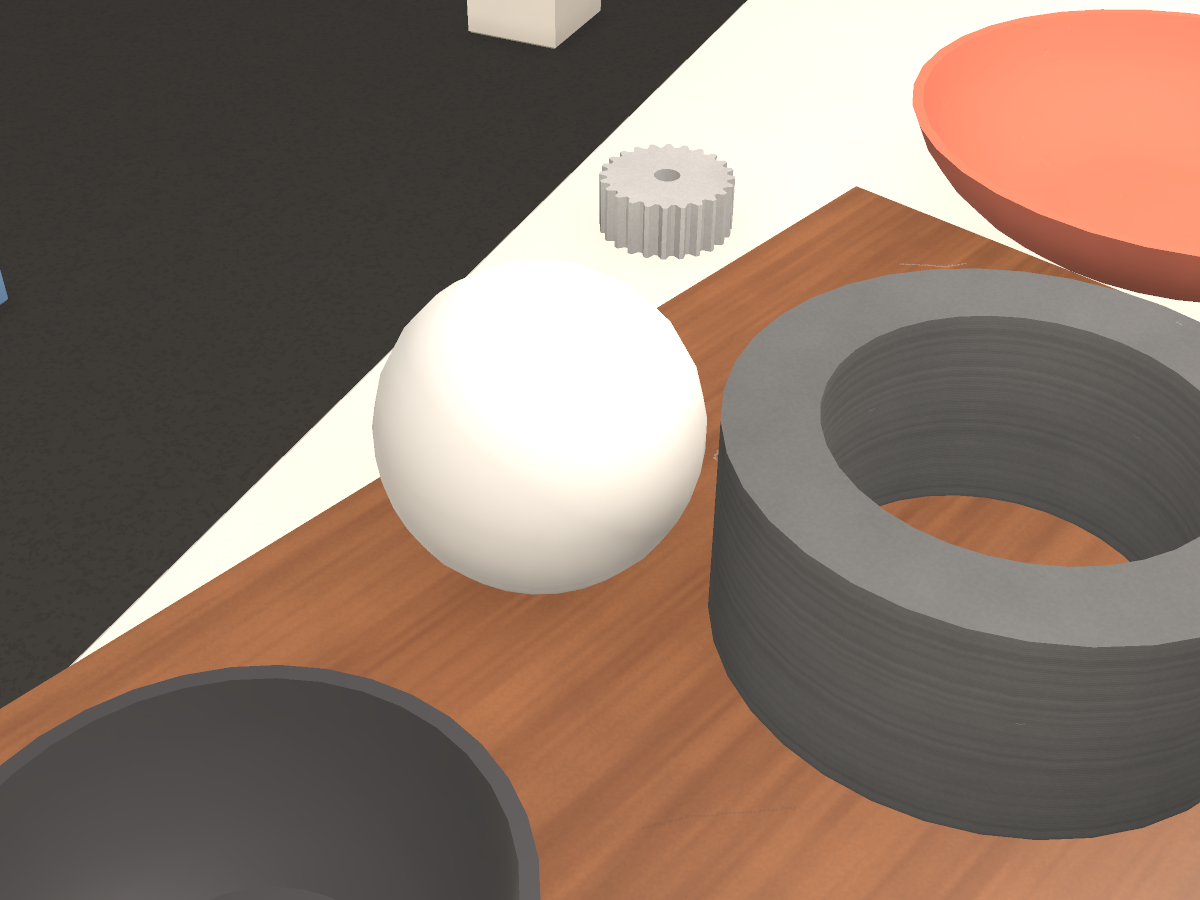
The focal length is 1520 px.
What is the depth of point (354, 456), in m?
0.35
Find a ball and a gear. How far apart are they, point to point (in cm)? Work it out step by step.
Ball: at (539, 426), depth: about 27.2 cm
Gear: at (666, 201), depth: about 41.5 cm
Offset in the image plane: about 7.0 cm
Depth offset = 41.5 - 27.2 = 14.3 cm
Total distance = sqrt(offset in the image plane^2 + depth offset^2) = sqrt(7.0^2 + 14.3^2) = 15.9 cm
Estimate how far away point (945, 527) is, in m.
0.33
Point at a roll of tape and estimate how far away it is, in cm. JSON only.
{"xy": [939, 626], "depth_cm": 24.3}
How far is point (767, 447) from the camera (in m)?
0.28
